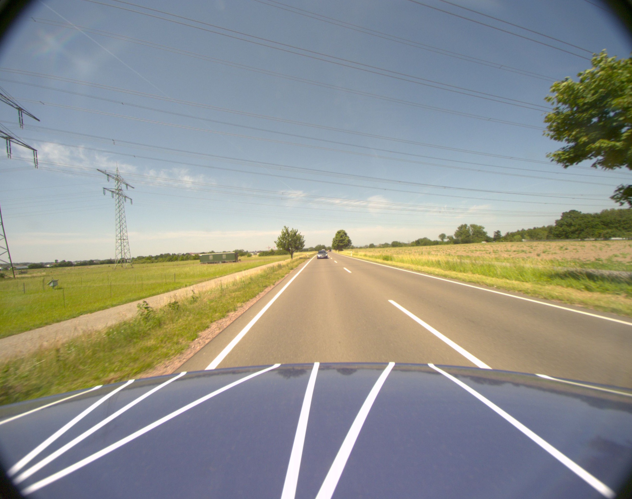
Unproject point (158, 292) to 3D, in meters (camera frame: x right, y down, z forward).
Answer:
(-11.53, 2.93, 16.07)

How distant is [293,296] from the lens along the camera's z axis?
317 inches

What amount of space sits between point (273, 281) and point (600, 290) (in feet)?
40.6

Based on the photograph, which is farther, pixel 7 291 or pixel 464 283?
pixel 7 291

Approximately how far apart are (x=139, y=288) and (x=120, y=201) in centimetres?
7112

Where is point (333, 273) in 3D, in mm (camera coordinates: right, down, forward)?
(1108, 1472, 15111)

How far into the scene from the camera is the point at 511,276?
9.49 m

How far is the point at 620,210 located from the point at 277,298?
10854mm

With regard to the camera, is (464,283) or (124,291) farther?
(124,291)

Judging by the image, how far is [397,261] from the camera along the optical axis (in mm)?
23263

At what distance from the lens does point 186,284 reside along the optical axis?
64.1 ft

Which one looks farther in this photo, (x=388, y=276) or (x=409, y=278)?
(x=388, y=276)

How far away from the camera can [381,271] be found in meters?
15.5

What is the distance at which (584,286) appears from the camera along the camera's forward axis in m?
6.85

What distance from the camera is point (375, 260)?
1105 inches

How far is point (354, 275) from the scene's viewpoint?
13491 mm

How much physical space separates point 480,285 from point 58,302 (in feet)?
80.0

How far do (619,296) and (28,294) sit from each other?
35.2m

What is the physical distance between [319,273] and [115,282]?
83.0 feet

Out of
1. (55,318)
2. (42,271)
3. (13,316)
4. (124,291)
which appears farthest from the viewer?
(42,271)

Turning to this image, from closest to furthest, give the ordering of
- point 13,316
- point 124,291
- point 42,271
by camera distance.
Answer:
point 13,316 → point 124,291 → point 42,271

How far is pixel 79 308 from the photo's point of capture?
40.4 ft

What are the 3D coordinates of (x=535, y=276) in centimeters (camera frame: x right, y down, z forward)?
(896, 100, 913)
